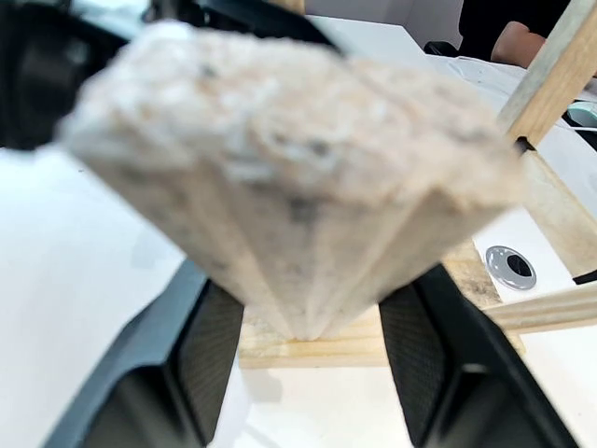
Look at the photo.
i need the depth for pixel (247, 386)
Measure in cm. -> Roughly 20.3 centimeters from the viewpoint.
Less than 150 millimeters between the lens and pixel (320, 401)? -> No.
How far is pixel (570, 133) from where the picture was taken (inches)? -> Looks like 18.0 inches.
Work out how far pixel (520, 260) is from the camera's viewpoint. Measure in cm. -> I'd say 29.1 centimeters.
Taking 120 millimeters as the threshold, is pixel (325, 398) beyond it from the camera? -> Yes.
